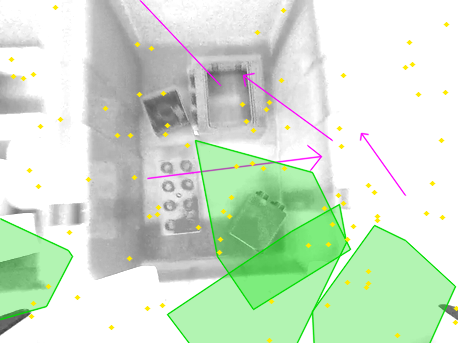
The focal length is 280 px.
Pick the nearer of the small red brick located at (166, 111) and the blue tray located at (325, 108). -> blue tray
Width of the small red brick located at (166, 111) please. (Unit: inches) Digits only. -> 1.2
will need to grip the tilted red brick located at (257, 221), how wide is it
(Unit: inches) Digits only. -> 1.3
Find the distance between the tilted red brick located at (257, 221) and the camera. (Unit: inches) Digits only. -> 8.8
